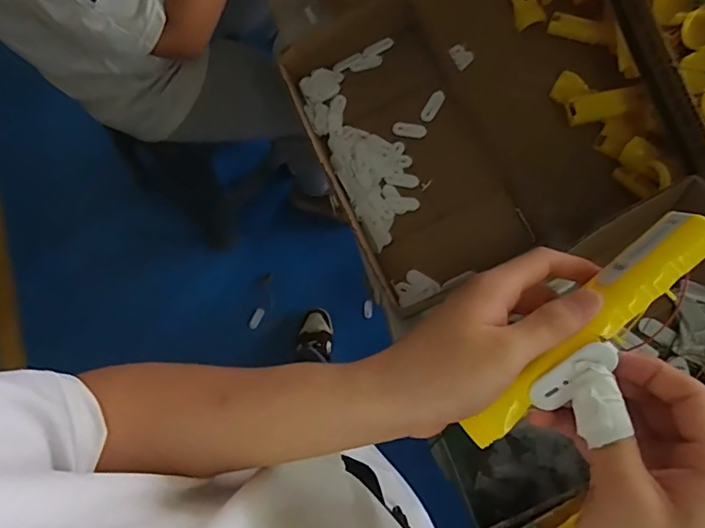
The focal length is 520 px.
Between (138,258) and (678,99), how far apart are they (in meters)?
1.362

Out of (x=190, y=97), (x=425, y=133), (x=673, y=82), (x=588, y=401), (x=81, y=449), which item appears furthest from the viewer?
(x=190, y=97)

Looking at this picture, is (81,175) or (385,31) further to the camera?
(81,175)

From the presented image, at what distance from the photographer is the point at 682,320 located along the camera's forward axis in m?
0.582

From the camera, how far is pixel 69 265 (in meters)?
1.465

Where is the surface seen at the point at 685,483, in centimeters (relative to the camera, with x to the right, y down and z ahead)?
(14.3, 9.4, 21.9)

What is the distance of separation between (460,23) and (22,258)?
1311 millimetres

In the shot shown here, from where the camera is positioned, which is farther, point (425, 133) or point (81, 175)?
point (81, 175)

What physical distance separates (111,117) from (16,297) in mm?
759

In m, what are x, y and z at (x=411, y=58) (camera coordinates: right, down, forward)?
(0.091, -0.319, 0.800)

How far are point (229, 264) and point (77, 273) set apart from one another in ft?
1.377

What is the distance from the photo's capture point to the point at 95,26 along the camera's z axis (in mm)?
729

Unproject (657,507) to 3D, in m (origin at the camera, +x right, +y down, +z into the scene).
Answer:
(0.128, 0.103, 0.215)

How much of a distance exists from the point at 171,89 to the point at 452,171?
59.5 centimetres

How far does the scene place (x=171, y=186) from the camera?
1.501 meters

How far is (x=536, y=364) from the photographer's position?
269 mm

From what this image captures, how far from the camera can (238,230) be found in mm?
1515

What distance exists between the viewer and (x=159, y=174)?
148.4 centimetres

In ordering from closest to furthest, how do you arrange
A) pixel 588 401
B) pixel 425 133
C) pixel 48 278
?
pixel 588 401 → pixel 425 133 → pixel 48 278

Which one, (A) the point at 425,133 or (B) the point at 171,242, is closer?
(A) the point at 425,133

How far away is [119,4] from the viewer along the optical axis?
0.712m

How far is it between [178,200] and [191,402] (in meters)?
1.312

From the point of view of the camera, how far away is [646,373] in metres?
0.250
